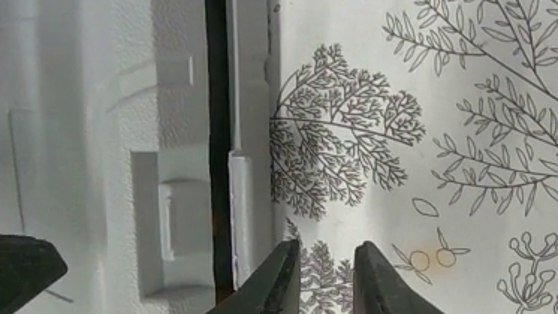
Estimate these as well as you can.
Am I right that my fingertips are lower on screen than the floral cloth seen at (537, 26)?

Yes.

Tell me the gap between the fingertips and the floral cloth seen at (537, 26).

Estimated at 8.4 cm.

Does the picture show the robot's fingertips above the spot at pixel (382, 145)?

No.

